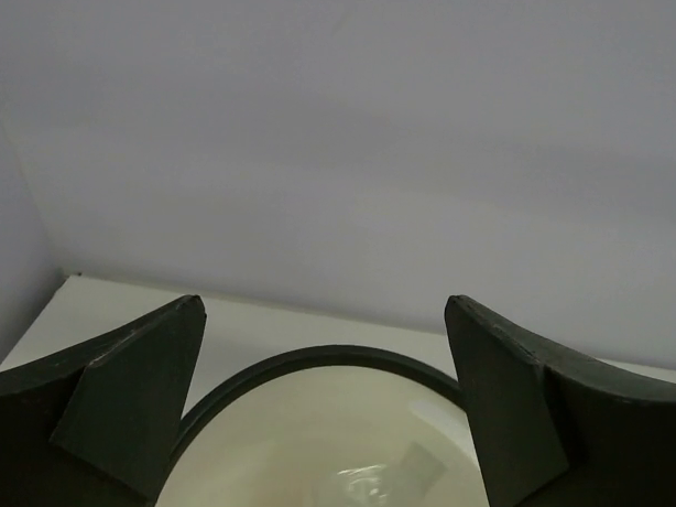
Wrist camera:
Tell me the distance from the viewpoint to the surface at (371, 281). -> 54.5 cm.
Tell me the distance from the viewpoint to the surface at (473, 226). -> 47.7 cm.
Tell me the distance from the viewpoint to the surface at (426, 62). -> 37.3 cm.
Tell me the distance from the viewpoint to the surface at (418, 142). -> 42.2 cm.
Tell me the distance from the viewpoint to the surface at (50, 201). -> 51.6 cm.
